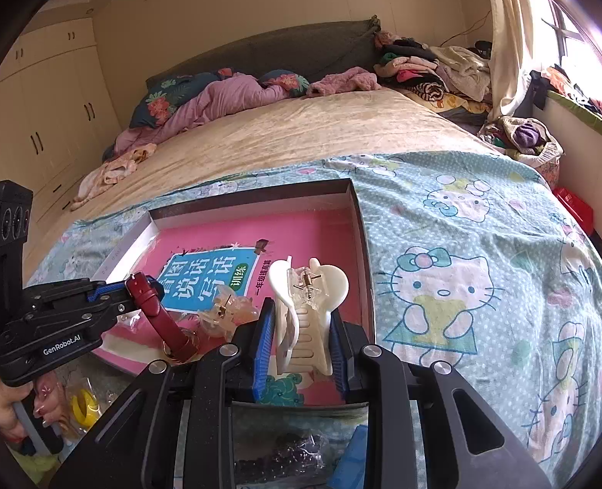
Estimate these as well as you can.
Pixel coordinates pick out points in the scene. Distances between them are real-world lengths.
A straight line from the spot at pixel (252, 65) to the spot at pixel (200, 107) would be 69cm long.
The range from the camera to the spot at pixel (313, 112) is 78cm.
The camera is separated from the spot at pixel (316, 392) by 12cm.
In camera coordinates, the spot at pixel (377, 311) has a depth of 16cm.
The camera is separated from the spot at pixel (200, 107) by 118cm.
The distance between the lens and the spot at pixel (252, 65) is 146cm.
